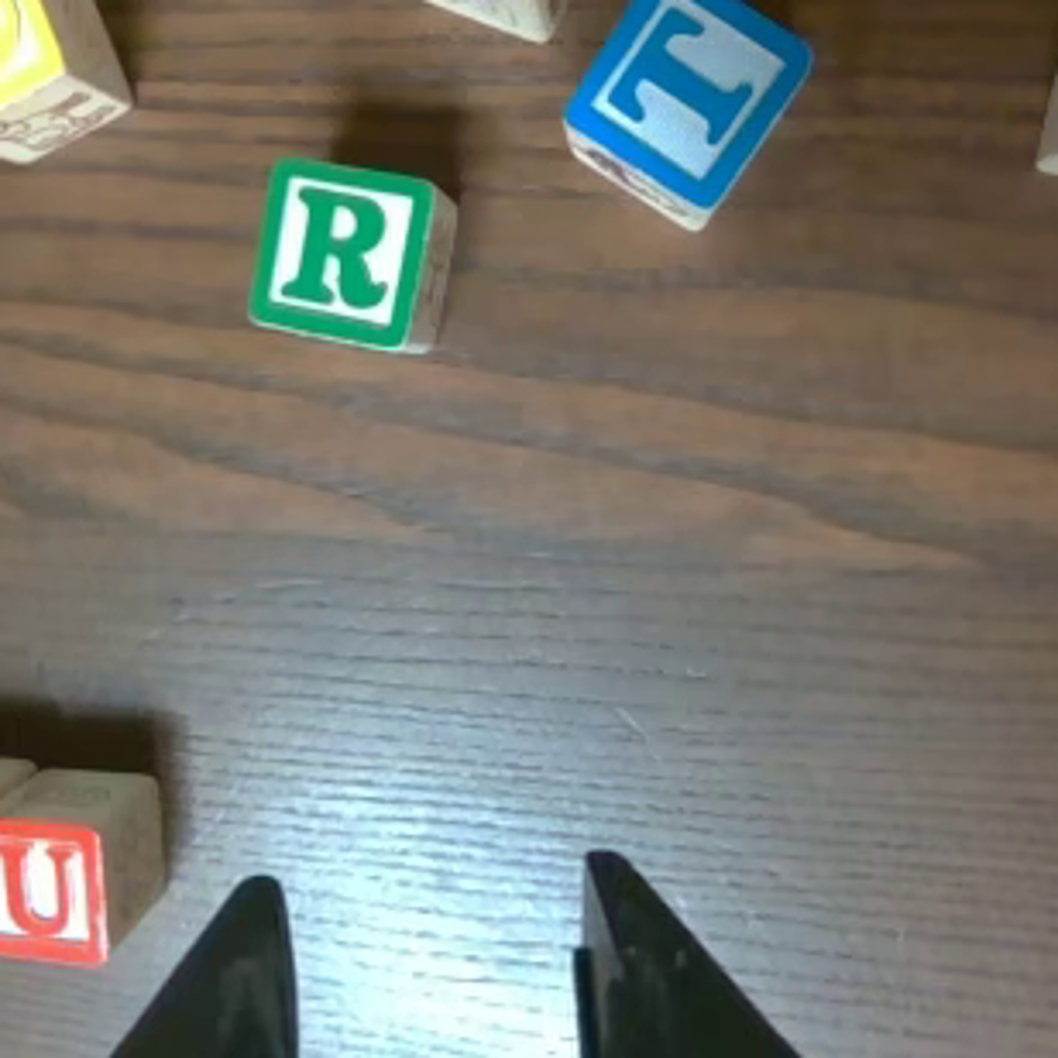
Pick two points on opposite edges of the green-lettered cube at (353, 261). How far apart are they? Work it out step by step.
Real size: about 2.9 cm
Edge pixels: (340, 340), (368, 174)
Size in pixels = sqrt((368 - 340)^2 + (340 - 174)^2) = 168 px
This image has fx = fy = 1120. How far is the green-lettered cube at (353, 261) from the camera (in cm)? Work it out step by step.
Depth = focal length * real size / size in pixels = 1120 * 2.9 / 168 = 19.3 cm
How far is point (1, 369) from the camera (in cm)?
24.6
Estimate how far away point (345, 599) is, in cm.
23.8
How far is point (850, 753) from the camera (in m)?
0.222
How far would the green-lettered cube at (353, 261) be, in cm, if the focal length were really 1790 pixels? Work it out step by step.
Depth = focal length * real size / size in pixels = 1790 * 2.9 / 168 = 30.9 cm
